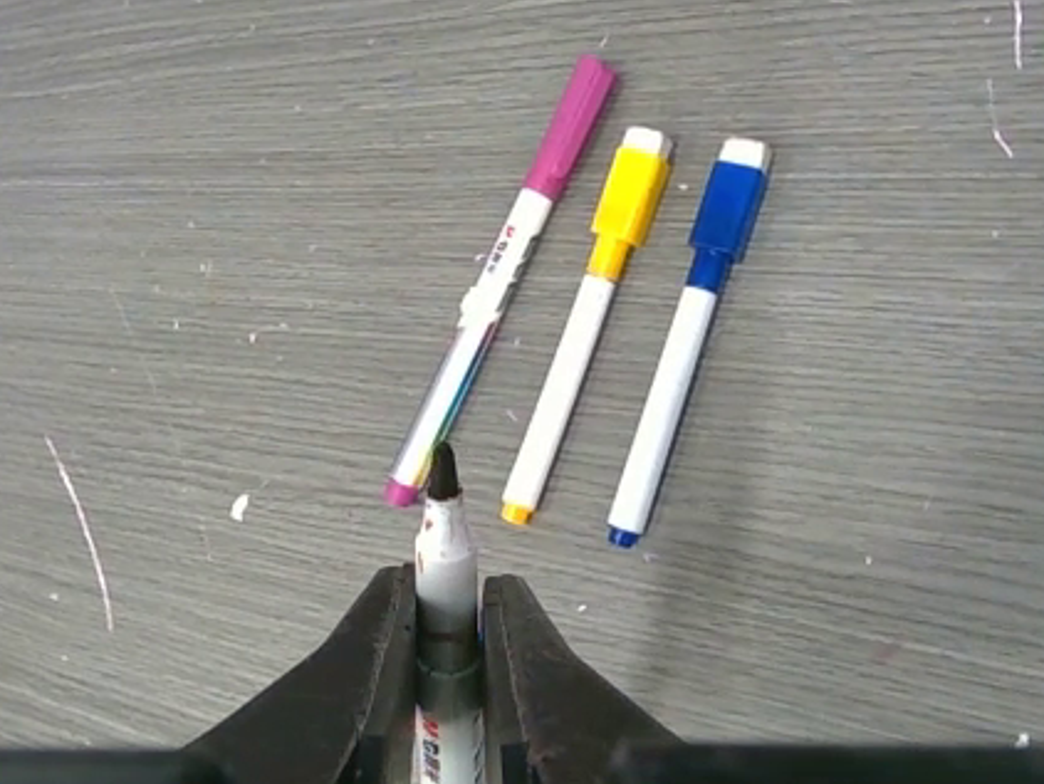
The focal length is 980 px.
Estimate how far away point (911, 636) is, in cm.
23.6
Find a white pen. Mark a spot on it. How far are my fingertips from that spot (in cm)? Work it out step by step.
Where the fingertips would meet: at (450, 592), depth: about 14.9 cm
White pen: at (733, 194), depth: about 24.8 cm
Ahead = object depth - fingertip depth = 24.8 - 14.9 = 9.9 cm
Right of the fingertips: about 7.1 cm
Down from the fingertips: about -9.0 cm
Distance = sqrt(ahead^2 + right^2 + down^2) = sqrt(9.9^2 + 7.1^2 + (-9.0)^2) = 15.1 cm
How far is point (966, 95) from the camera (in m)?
0.236
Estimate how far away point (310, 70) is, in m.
0.323
